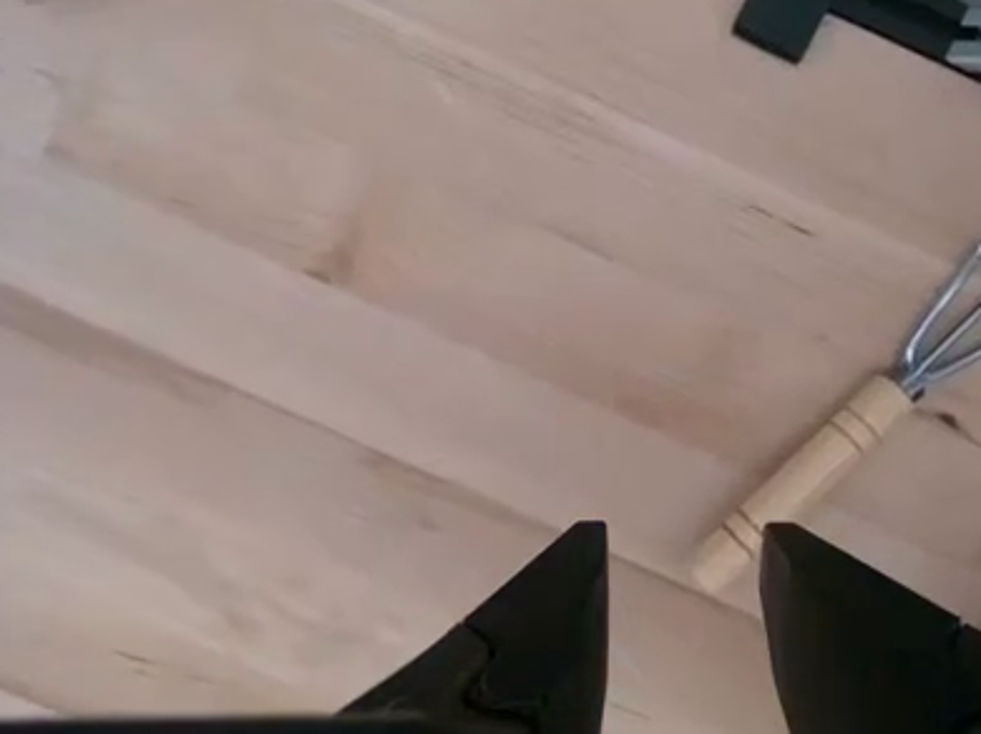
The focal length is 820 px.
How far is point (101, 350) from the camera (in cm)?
28.7
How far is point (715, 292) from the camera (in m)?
0.282
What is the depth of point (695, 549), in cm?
29.0
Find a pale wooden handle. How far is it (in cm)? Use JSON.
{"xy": [823, 458], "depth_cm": 27.0}
